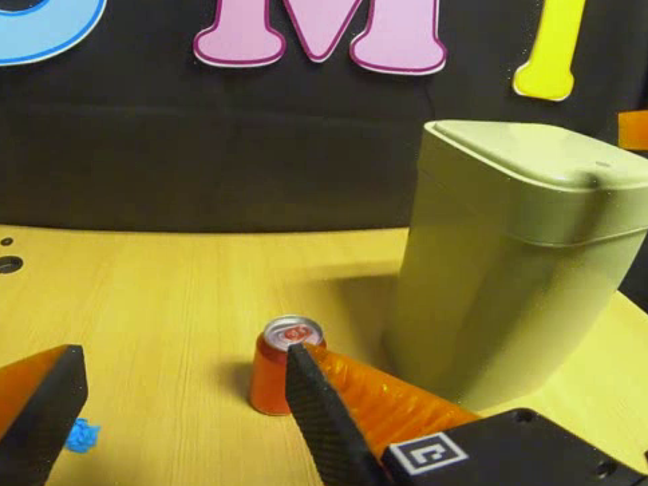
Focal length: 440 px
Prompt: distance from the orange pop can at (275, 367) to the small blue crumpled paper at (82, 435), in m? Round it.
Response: Approx. 0.19 m.

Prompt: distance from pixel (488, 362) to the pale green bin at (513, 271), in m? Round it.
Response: Approx. 0.11 m.

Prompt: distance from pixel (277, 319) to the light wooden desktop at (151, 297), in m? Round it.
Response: Approx. 0.24 m.

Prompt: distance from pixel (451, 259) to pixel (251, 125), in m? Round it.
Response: Approx. 0.35 m.

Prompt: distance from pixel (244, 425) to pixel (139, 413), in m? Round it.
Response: Approx. 0.10 m.

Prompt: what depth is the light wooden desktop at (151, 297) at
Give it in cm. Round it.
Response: Approx. 53 cm.

